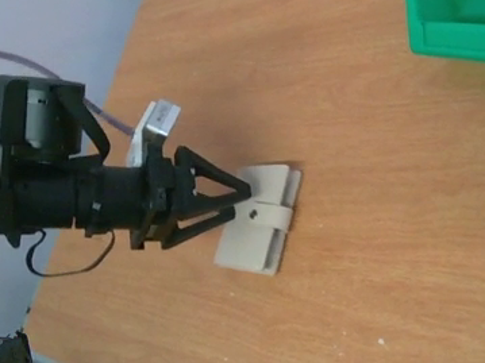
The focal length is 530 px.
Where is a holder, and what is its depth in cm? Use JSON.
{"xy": [262, 230], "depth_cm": 50.2}
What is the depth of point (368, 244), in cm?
44.3
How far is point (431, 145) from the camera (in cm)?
44.1
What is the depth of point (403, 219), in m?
0.432
